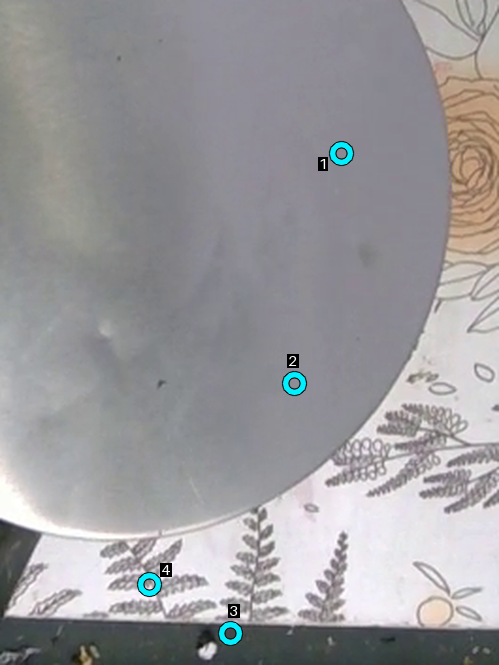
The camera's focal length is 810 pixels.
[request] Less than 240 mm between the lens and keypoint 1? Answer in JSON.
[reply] {"value": true}
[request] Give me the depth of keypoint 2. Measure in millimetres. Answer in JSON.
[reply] {"value_mm": 102}
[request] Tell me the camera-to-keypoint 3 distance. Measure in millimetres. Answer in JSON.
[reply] {"value_mm": 213}
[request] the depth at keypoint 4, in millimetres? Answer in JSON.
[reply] {"value_mm": 189}
